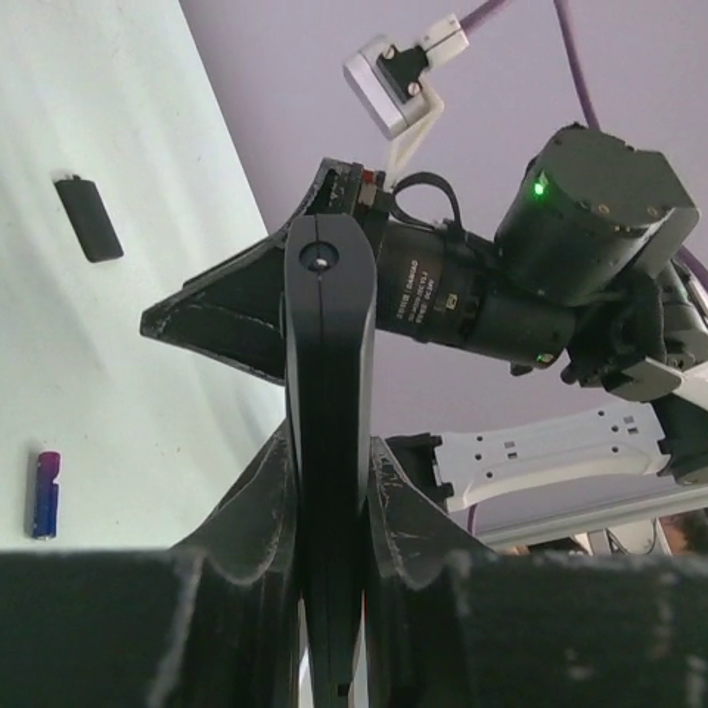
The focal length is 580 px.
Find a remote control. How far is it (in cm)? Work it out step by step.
Position in the image: (89, 220)
Edge pixels: (71, 177), (106, 259)
Size in the image = sqrt((106 - 71)**2 + (259 - 177)**2) = 89 px
Physical size ~ 5.9 cm
Depth = focal length * physical size / size in the image = 580 * 5.9 / 89 = 38.4 cm
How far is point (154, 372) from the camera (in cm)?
42.0
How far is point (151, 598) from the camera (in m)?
0.04
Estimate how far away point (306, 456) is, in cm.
9.1
